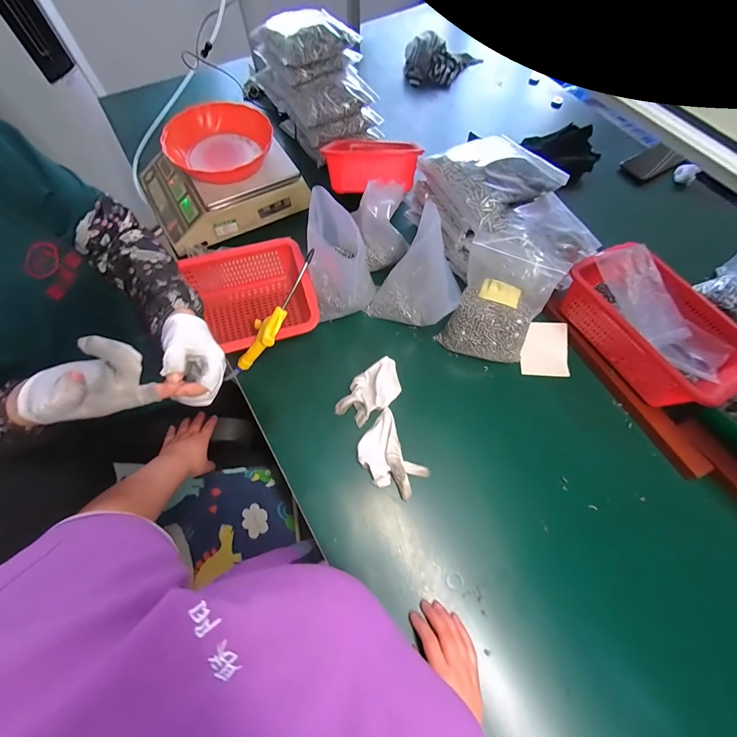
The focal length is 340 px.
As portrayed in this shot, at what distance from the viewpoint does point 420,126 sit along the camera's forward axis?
101.2 centimetres

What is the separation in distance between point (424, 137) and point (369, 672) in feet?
3.894

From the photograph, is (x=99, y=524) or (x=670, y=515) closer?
(x=99, y=524)

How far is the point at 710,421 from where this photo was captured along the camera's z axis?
0.580 metres

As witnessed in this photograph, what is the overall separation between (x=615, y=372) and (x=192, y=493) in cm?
94.3

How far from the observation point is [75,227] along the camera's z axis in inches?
16.56

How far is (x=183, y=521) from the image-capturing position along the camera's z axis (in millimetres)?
794

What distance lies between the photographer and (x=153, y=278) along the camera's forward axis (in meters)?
0.450

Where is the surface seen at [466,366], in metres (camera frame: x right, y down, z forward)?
(0.193, -0.005, 0.667)

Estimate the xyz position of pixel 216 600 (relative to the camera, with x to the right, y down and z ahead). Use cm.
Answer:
(-9.2, 14.1, 20.7)

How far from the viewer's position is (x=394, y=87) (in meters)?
1.050

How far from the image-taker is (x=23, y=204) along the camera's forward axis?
1.209 ft

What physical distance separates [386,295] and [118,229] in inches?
16.64

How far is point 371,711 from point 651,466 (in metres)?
0.659

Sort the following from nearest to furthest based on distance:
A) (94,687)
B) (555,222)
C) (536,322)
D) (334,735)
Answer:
(94,687) < (334,735) < (555,222) < (536,322)

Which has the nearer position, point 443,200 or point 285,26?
point 443,200

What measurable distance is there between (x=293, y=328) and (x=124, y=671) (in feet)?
1.602

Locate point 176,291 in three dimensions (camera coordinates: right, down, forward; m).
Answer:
(-0.246, -0.099, 0.435)

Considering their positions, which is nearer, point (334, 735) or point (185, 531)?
point (334, 735)

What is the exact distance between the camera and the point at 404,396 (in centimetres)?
69.7

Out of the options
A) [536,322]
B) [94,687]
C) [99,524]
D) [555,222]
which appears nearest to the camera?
[94,687]

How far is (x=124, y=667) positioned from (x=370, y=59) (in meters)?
1.415

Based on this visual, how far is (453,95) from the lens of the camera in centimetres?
106.9
